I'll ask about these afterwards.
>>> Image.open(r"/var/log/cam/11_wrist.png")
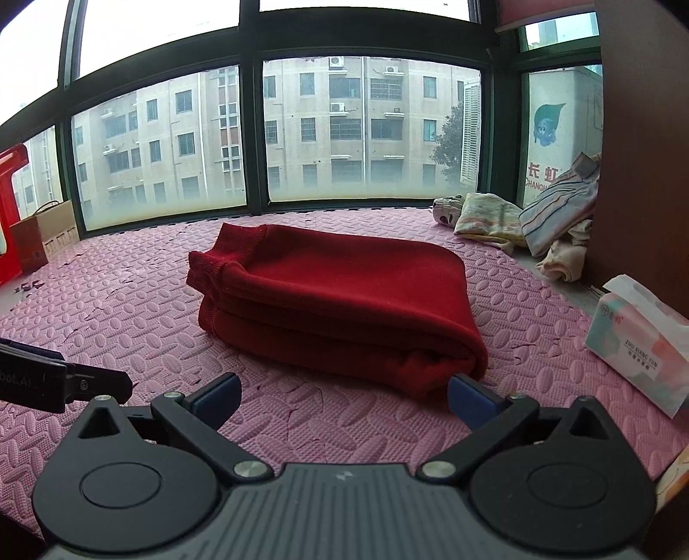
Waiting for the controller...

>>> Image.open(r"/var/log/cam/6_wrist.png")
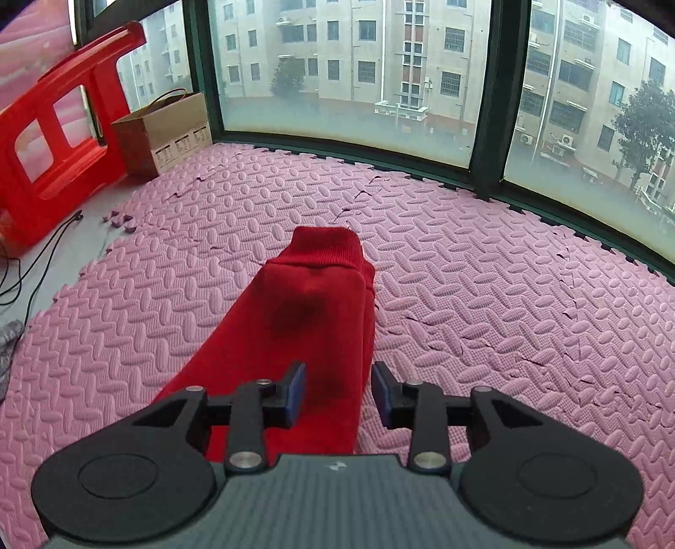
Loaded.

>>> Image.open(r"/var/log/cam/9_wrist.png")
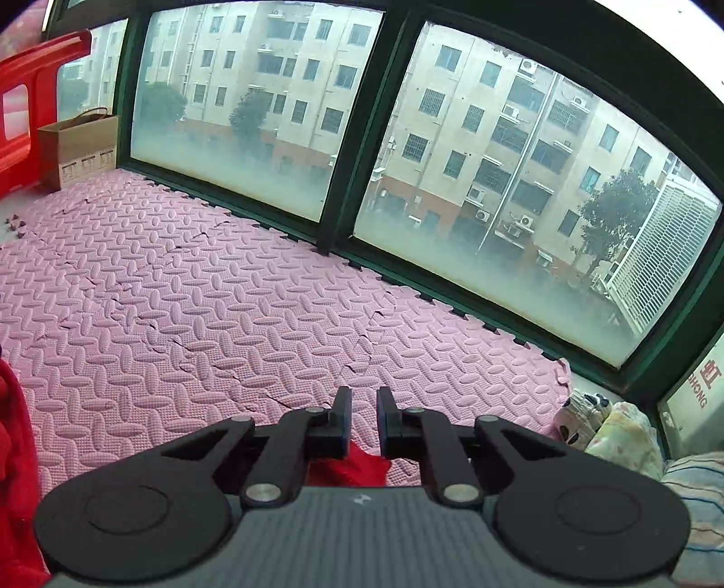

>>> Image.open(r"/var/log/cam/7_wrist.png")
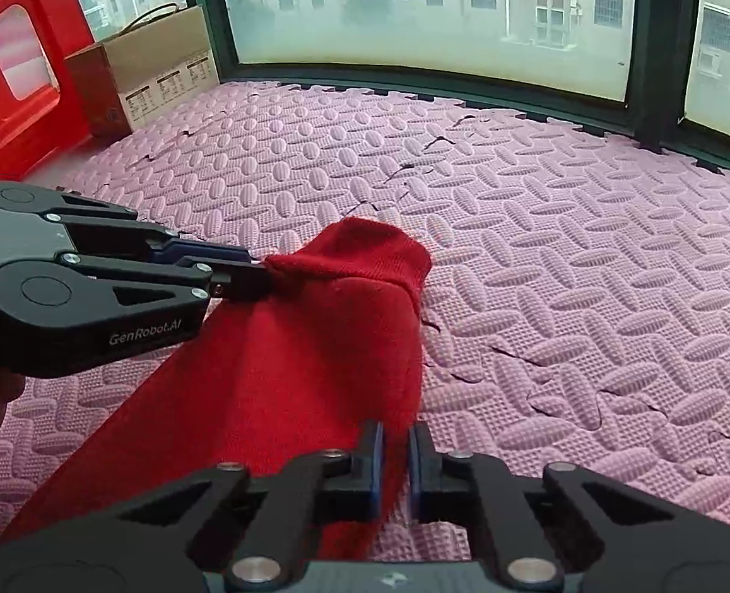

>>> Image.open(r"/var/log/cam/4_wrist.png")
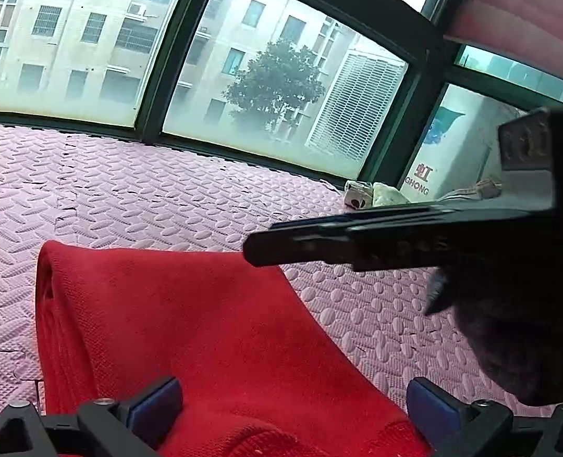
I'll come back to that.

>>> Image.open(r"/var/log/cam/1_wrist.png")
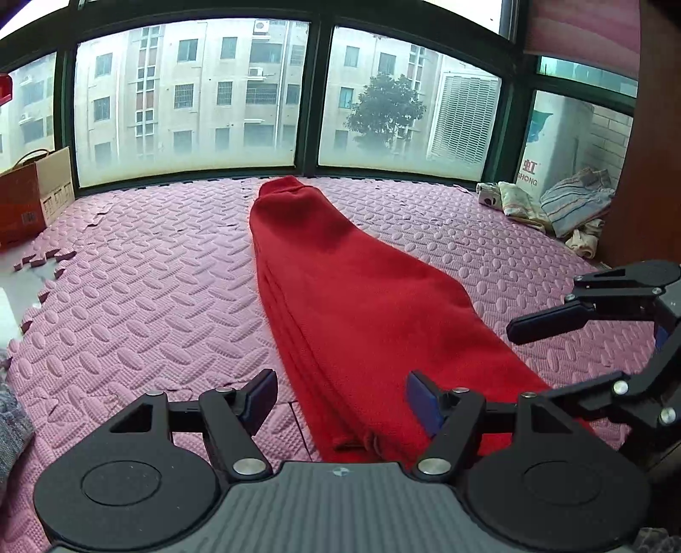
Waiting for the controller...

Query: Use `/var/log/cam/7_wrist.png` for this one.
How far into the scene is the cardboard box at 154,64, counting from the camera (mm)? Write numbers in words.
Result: Five hundred thirty-five millimetres
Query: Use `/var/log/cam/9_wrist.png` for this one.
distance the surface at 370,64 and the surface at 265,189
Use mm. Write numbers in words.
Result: Two hundred ninety-six millimetres
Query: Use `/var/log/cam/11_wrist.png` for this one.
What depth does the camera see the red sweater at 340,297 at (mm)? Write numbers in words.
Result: Two hundred eighteen millimetres
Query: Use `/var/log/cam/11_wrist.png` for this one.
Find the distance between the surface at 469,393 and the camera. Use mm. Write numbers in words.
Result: One hundred six millimetres
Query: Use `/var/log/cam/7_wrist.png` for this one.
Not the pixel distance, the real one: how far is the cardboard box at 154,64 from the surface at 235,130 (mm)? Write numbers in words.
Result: Two hundred twenty-five millimetres
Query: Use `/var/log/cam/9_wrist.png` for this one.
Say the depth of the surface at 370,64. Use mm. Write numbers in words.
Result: Three hundred seventy-three millimetres
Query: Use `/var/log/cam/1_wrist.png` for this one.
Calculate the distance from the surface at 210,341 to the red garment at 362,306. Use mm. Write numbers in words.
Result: One hundred twenty-three millimetres
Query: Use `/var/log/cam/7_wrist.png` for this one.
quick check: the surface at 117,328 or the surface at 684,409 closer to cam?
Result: The surface at 117,328
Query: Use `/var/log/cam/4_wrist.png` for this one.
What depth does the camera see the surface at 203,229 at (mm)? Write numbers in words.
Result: Four hundred thirty-six millimetres
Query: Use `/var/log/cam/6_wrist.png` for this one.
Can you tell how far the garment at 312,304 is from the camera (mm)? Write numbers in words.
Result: Two hundred sixteen millimetres
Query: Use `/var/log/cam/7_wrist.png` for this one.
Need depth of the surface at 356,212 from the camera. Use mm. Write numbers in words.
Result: Three hundred eight millimetres
